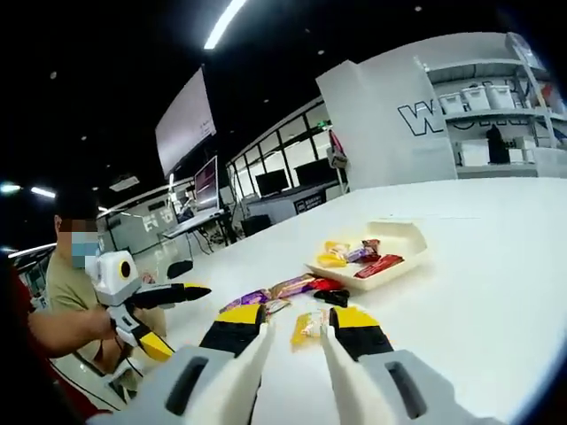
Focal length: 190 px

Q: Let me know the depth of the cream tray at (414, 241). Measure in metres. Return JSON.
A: {"value_m": 0.29}
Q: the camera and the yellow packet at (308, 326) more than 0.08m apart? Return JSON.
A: {"value": true}
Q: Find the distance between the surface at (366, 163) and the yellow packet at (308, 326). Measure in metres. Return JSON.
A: {"value_m": 2.71}
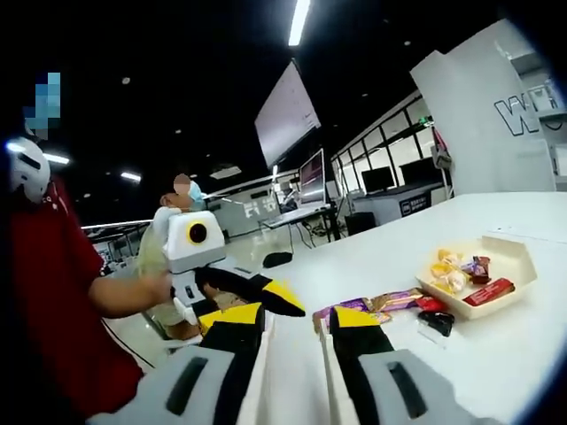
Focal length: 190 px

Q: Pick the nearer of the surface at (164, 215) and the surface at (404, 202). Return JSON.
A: {"value": "surface at (164, 215)"}
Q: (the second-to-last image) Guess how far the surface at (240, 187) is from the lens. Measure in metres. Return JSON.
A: {"value_m": 5.43}
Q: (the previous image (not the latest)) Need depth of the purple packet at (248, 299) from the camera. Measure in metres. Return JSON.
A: {"value_m": 0.26}
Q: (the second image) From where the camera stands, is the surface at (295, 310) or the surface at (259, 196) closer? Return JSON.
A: {"value": "surface at (295, 310)"}
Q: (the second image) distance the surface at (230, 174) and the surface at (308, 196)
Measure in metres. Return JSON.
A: {"value_m": 4.31}
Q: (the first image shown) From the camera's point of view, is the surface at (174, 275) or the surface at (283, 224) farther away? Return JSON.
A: {"value": "surface at (283, 224)"}
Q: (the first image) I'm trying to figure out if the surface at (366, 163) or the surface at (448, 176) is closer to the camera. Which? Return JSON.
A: {"value": "surface at (448, 176)"}
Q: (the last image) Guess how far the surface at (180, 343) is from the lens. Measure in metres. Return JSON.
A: {"value_m": 0.43}
